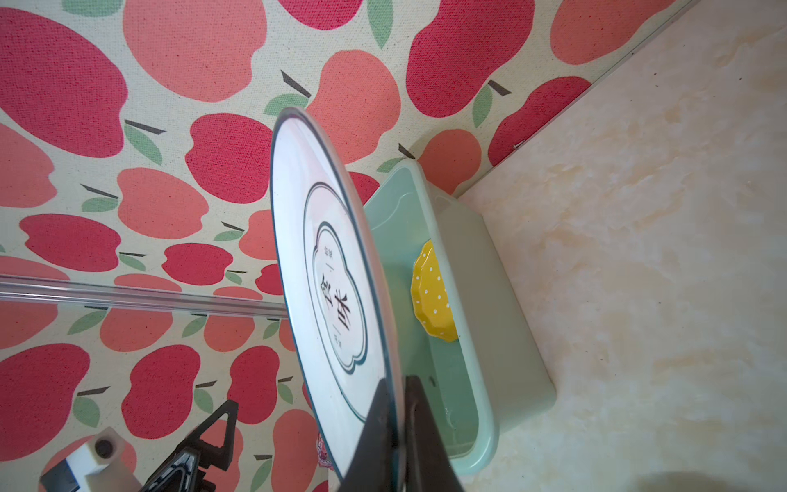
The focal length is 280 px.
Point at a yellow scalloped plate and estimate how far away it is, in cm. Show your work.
Position in the image: (427, 288)
Edges: (418, 258), (440, 338)
Apparent size = sqrt((440 - 418)^2 + (338 - 258)^2) = 83 px
Actual size ≈ 15.9 cm
Distance = focal length * actual size / apparent size = 280 * 15.9 / 83 = 53.6 cm
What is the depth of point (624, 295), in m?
0.331
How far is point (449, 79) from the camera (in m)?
0.406
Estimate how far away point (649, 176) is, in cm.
33.8
